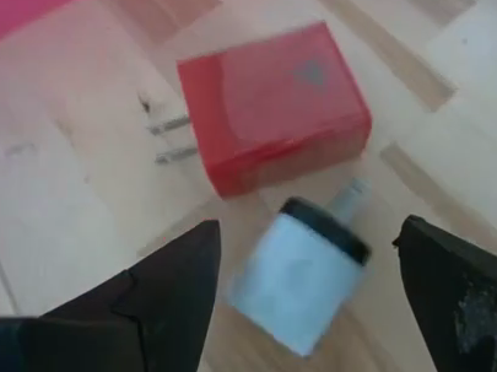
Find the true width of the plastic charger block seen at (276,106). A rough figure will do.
5cm
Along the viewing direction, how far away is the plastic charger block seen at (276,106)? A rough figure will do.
13cm
